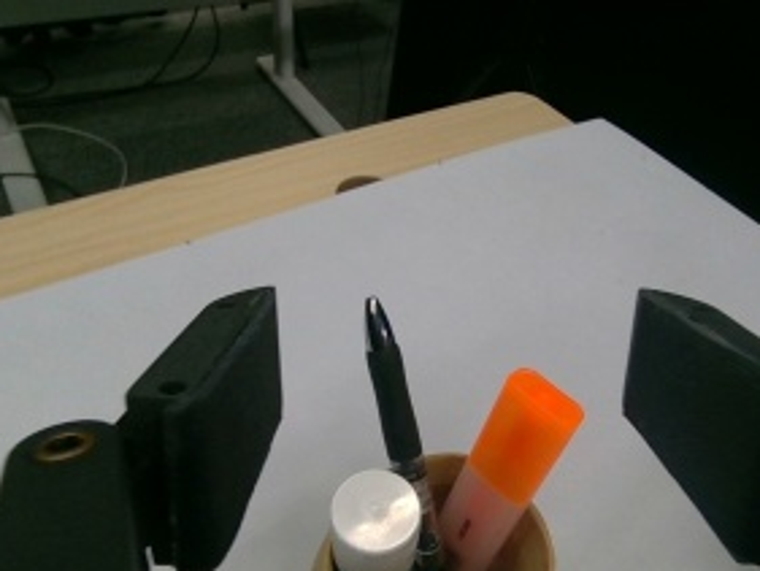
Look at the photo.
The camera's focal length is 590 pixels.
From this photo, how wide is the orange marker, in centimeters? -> roughly 2 cm
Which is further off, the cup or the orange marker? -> the cup
